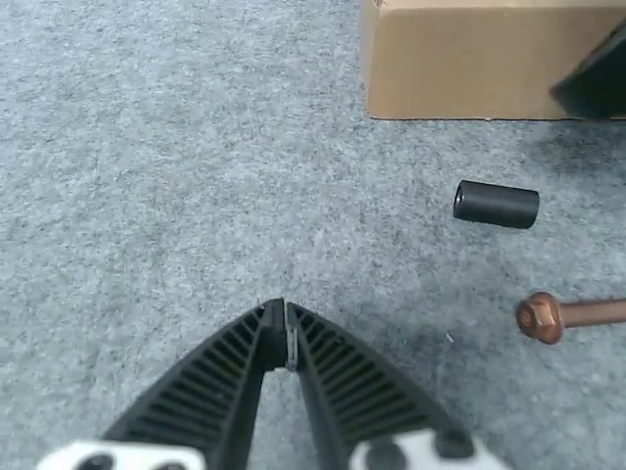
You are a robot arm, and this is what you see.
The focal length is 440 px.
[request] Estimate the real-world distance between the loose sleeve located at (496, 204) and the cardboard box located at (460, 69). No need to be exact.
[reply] Around 7 cm.
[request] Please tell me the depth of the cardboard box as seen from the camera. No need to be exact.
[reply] Approximately 22 cm.
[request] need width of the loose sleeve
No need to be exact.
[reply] About 2 cm.
